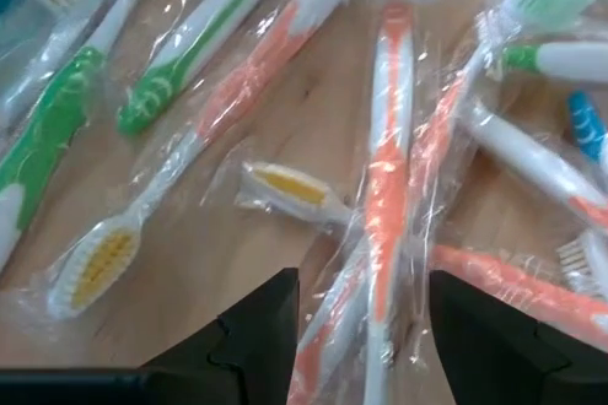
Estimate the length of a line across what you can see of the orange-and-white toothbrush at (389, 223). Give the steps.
Physical size ≈ 1.2 cm
Endpoints: (365, 222), (407, 224)
Size in the image = √((407 − 365)² + (224 − 222)²) = 42 px
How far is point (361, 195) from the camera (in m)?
0.133
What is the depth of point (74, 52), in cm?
12.8
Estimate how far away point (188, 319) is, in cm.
12.0
